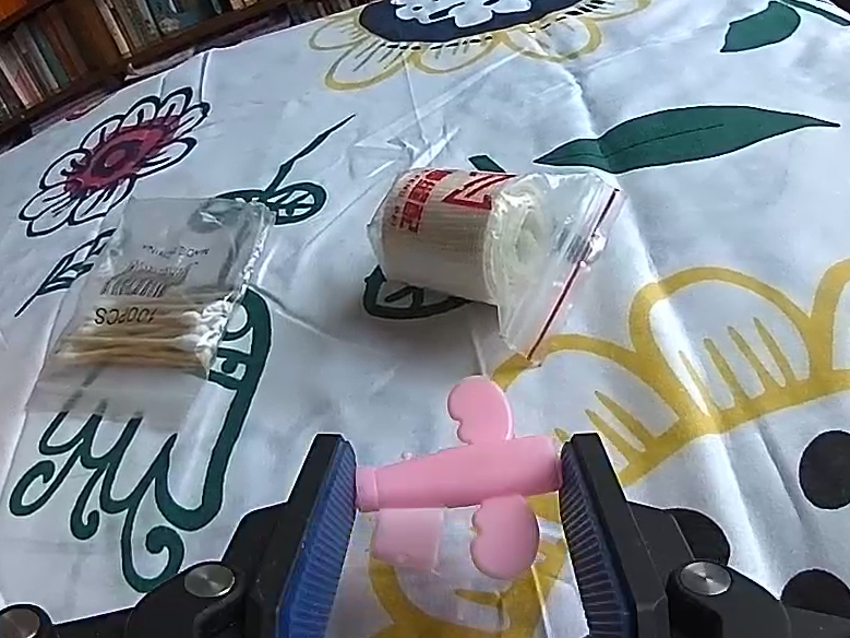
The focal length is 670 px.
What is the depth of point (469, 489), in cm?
12.1
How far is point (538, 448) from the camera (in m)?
0.12
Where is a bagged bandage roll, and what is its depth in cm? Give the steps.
Pixel: (503, 239)
Edges: (403, 173), (581, 275)
Apparent size = sqrt((581 - 403)^2 + (275 - 173)^2) = 205 px
True size ≈ 5.9 cm
Depth = focal length * true size / apparent size = 670 * 5.9 / 205 = 19.3 cm
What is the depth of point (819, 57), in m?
0.26
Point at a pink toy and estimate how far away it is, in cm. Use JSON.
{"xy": [491, 471], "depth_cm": 12.2}
